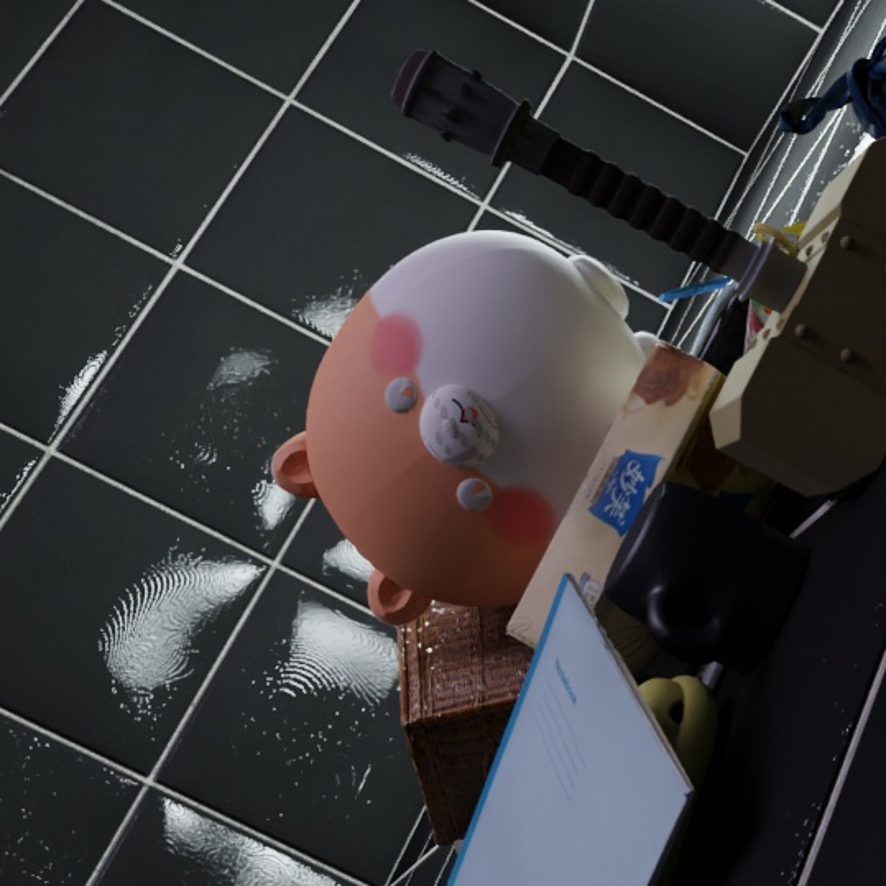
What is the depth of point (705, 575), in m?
0.820
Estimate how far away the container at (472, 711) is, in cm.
111.9
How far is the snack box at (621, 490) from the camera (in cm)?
99.3
